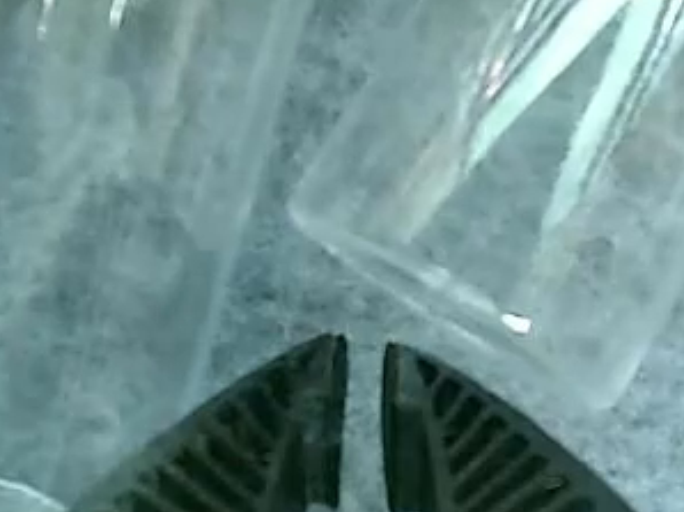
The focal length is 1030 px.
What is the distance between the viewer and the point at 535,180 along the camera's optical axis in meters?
0.14

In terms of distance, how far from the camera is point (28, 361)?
133 millimetres

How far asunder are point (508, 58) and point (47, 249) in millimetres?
64

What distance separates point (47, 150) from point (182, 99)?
0.02 meters

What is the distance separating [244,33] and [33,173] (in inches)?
1.25

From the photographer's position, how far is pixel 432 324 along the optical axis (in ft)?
0.44

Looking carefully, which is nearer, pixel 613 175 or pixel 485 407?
pixel 485 407

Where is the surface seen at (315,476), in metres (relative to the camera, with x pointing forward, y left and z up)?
(0.109, 0.003, -0.023)

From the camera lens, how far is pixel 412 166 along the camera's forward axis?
0.441 feet

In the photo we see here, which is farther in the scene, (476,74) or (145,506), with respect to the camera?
(476,74)

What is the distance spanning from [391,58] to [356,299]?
32 millimetres

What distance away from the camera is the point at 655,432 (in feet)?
0.44

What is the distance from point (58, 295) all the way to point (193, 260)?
0.66 inches

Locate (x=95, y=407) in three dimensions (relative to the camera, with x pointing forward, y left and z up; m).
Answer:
(0.133, 0.030, -0.018)

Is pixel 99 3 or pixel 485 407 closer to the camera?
pixel 485 407

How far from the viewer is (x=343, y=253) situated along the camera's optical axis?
0.439 feet

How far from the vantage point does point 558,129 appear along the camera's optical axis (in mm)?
135

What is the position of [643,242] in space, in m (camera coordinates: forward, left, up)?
(0.135, -0.040, 0.002)

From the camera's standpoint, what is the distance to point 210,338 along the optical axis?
13.3 centimetres

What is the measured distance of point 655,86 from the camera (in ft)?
0.44

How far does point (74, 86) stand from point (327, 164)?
33 millimetres
